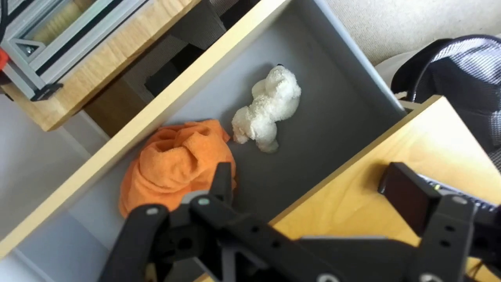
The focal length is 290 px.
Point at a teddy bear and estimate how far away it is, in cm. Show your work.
Pixel: (269, 105)
Opposite edges: (252, 139), (286, 68)
Apparent span = √((286 − 252)² + (139 − 68)²) = 79 px
Actual span ≈ 15.8 cm
Depth = focal length × actual span / apparent span = 290 × 15.8 / 79 = 58.0 cm
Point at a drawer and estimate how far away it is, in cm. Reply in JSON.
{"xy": [332, 113], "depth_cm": 64.8}
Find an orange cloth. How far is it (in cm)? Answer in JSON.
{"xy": [176, 164], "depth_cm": 54.5}
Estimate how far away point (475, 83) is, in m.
0.812
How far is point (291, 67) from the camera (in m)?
0.635
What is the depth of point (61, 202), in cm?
55.2
